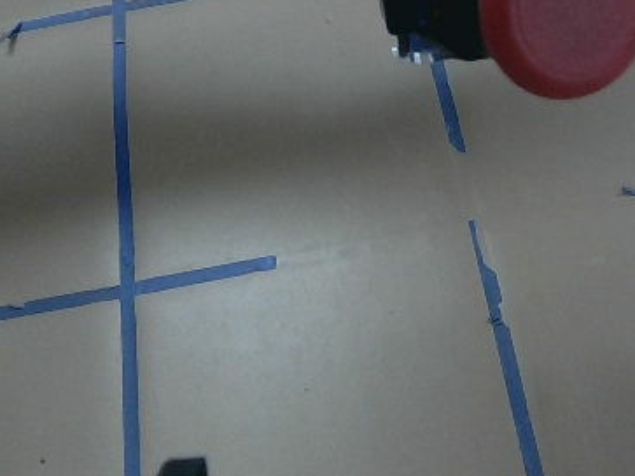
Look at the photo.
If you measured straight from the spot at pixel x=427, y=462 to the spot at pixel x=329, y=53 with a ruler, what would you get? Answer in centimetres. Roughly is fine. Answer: 30
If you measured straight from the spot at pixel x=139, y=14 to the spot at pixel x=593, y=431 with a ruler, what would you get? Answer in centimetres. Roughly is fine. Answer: 46
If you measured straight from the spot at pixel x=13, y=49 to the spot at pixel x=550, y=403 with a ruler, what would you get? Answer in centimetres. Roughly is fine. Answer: 48
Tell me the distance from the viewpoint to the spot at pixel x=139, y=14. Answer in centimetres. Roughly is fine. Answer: 65
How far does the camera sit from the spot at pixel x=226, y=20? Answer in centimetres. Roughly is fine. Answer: 63
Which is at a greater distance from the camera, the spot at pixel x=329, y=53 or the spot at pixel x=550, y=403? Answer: spot at pixel x=329, y=53
